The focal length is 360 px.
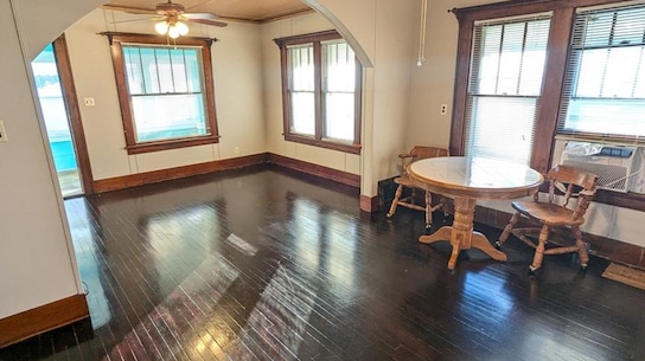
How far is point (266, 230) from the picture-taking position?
12.1 feet

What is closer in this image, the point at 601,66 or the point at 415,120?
the point at 601,66

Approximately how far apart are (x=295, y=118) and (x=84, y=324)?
431 centimetres

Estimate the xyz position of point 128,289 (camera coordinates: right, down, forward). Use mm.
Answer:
(-1449, 815, 2662)

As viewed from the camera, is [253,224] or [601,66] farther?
[253,224]

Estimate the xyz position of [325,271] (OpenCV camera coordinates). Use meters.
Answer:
(0.02, 0.74, 2.87)

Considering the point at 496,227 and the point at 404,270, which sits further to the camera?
the point at 496,227

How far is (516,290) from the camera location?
102 inches

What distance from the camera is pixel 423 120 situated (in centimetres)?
412

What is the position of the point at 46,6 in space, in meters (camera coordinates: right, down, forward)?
(-1.41, -0.89, 1.81)

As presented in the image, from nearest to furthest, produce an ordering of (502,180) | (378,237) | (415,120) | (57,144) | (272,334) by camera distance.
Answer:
1. (272,334)
2. (502,180)
3. (378,237)
4. (415,120)
5. (57,144)

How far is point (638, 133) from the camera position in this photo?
108 inches

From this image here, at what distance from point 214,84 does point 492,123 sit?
13.8ft

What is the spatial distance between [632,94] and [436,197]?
1.97 meters

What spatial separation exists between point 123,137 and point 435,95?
4.26 m

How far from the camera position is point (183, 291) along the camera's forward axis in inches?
103

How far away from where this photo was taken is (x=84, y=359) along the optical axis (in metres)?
2.00

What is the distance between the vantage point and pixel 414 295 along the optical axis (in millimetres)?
2554

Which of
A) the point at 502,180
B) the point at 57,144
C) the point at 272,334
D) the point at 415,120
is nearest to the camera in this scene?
the point at 272,334

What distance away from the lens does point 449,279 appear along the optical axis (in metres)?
2.73

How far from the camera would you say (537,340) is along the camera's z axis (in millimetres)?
2102

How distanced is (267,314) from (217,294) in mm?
463

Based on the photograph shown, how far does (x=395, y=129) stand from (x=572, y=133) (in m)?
1.71
